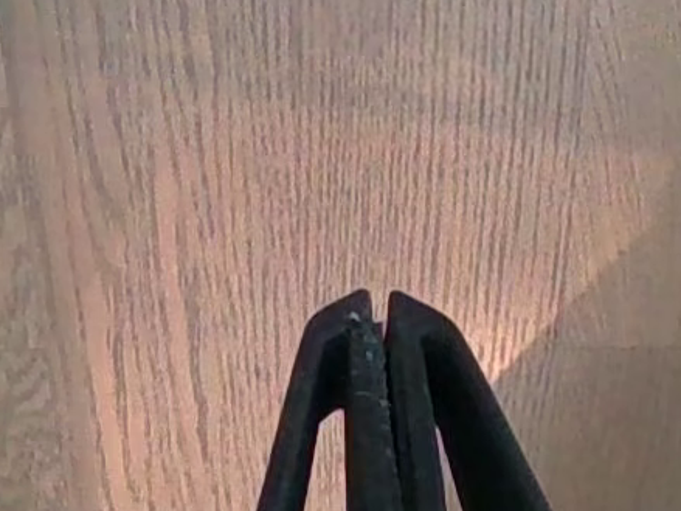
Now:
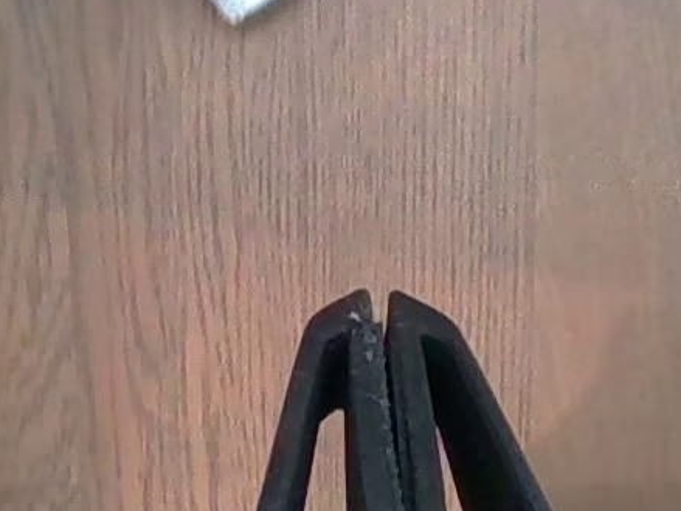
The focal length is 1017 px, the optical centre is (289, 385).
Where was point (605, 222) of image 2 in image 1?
[677, 33]
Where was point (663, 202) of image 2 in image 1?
out of view
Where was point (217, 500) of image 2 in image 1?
[200, 366]
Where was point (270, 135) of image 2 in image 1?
out of view
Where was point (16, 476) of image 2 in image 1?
out of view
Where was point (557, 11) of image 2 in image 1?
out of view
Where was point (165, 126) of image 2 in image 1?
out of view
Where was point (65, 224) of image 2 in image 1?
out of view
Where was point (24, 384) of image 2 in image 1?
out of view
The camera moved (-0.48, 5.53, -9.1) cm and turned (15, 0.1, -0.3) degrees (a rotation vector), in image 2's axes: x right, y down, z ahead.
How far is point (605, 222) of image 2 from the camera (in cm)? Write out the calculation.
Same point in image 1: (677, 33)
Lens distortion: small
Without the rotation = (677, 33) rotated by (-15, -0.1, 0.3) degrees = (656, 314)
Shift in y = 314 − 222 = 92 px
Pixels from centre = 314 − 385 = -71 px
Depth = (focal length × move down − pixels from centre × move ahead) ÷ shift = (1017 × 5.53 − (-71) × (-9.1)) ÷ 92 = (5624.01 − 646.1) ÷ 92 = 4977.91 ÷ 92 = 54.1 cm
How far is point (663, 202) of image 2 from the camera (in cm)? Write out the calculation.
Same point in image 1: out of view, so can't triangulate
Depth ≈ 54.8 cm
